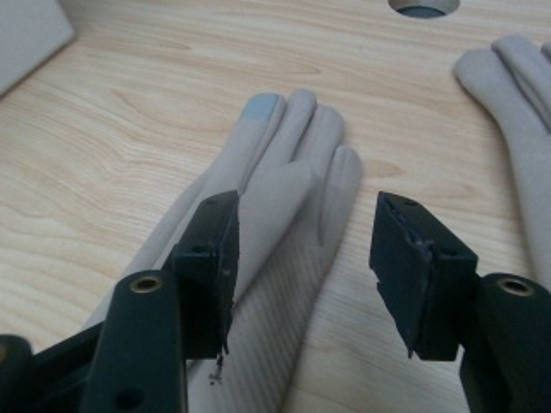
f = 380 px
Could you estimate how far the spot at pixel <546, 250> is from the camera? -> Roughly 14.7 cm.
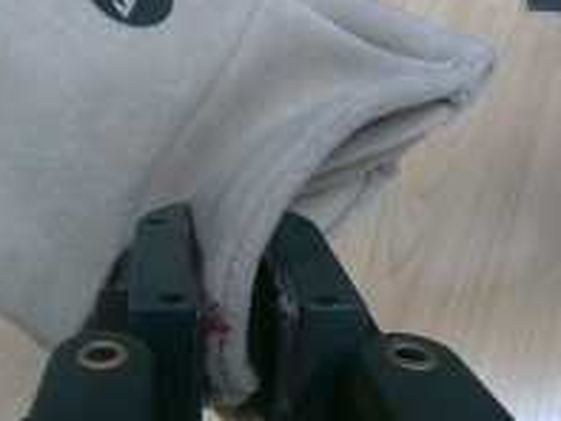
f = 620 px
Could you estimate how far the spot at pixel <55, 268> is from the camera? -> Roughly 12.4 cm.
